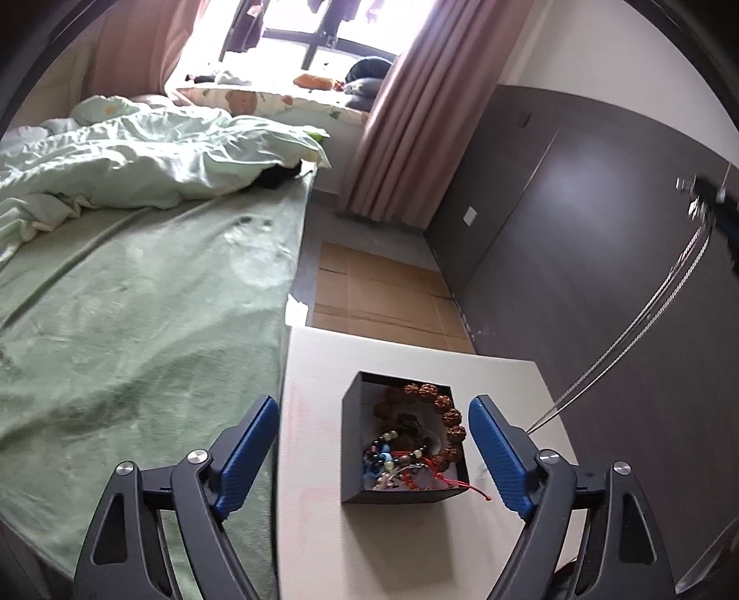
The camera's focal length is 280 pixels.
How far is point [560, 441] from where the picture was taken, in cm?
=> 35.4 centimeters, roughly.
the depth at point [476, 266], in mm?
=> That's 1251 millimeters.
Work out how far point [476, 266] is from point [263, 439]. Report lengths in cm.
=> ~130.8 centimeters
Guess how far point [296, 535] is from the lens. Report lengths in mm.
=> It's about 182 millimeters away.
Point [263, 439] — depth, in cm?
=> The camera is 9.3 centimeters from point [263, 439].
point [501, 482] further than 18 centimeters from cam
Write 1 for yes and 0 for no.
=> 0
